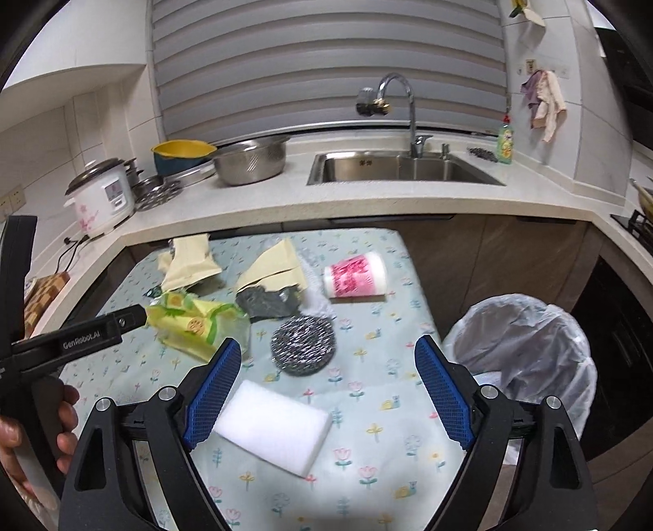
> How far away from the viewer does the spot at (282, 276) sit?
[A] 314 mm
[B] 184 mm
A
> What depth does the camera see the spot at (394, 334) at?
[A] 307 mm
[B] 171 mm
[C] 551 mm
A
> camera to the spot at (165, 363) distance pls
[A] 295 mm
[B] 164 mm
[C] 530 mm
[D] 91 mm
A
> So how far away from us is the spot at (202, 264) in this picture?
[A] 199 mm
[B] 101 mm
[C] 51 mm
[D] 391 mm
D
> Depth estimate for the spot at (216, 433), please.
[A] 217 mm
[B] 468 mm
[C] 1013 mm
A
